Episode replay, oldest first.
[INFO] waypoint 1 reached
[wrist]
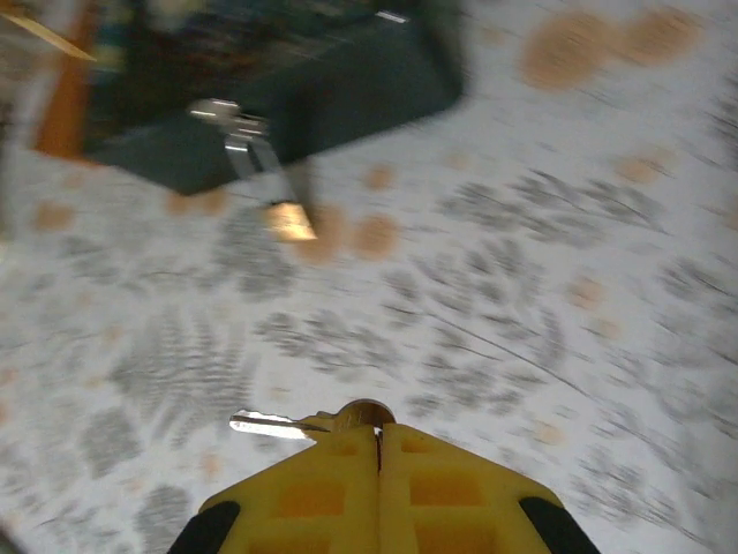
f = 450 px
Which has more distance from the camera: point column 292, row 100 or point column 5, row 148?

point column 5, row 148

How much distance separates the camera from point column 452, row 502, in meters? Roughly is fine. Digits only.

0.07

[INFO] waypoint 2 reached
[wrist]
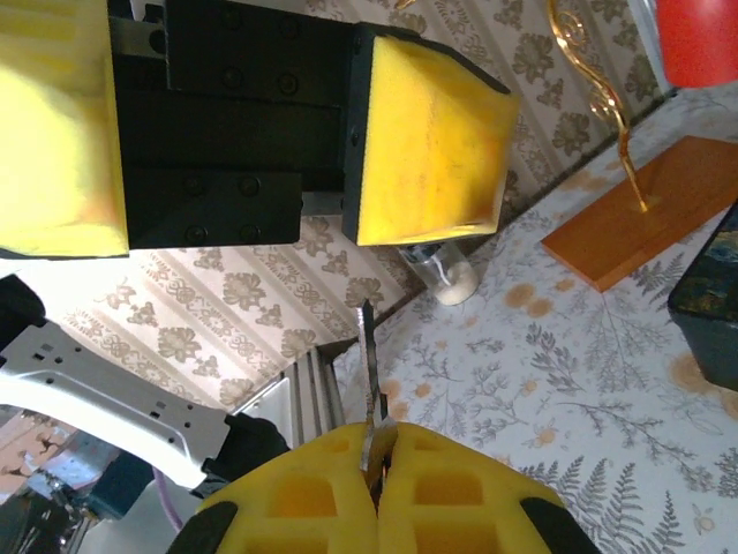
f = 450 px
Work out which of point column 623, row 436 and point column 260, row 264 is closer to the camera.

point column 623, row 436

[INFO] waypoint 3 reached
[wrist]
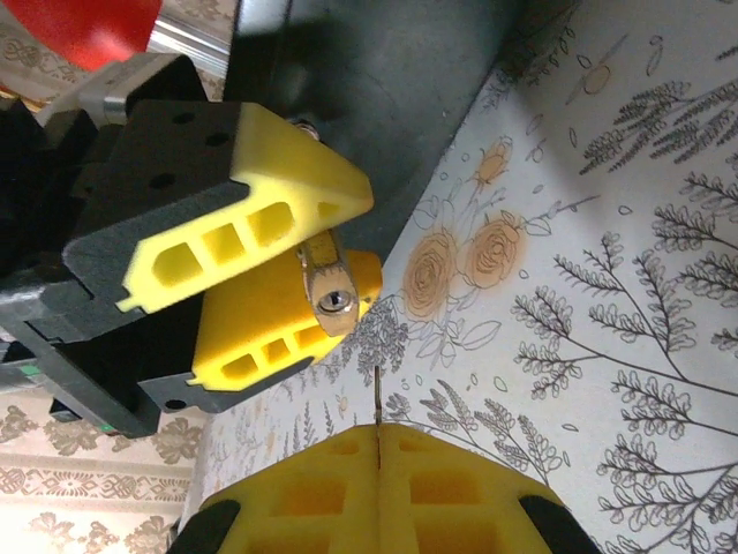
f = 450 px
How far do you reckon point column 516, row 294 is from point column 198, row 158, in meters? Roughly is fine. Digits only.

0.11

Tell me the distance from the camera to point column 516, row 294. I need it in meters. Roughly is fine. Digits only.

0.15

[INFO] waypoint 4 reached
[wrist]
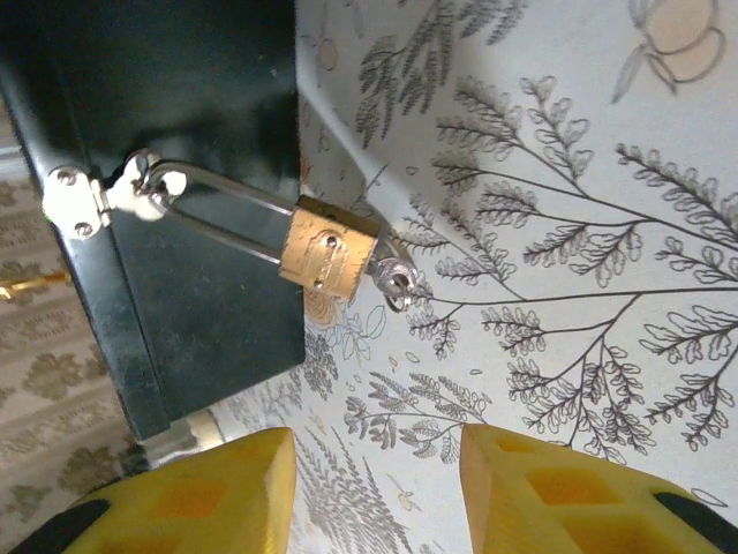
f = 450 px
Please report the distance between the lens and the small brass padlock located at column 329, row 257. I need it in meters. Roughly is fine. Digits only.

0.14

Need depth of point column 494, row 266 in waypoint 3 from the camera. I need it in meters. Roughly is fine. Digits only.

0.16

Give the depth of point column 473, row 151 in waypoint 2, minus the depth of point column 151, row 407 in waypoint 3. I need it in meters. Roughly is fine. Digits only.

-0.05

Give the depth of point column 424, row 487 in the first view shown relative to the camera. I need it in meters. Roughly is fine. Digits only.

0.07

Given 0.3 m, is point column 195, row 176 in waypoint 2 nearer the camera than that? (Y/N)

Y

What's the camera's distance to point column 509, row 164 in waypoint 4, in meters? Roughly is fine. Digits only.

0.10

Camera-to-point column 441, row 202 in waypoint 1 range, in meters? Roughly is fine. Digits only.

0.25

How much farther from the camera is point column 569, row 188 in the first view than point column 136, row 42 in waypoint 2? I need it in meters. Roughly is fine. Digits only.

0.10

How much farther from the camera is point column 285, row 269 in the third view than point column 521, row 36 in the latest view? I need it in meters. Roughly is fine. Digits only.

0.05

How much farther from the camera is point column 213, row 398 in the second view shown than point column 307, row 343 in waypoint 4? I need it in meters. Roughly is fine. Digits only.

0.55

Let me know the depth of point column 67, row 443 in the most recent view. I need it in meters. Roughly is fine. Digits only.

0.61

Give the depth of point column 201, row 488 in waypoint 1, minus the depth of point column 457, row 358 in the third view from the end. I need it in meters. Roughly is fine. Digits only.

-0.24

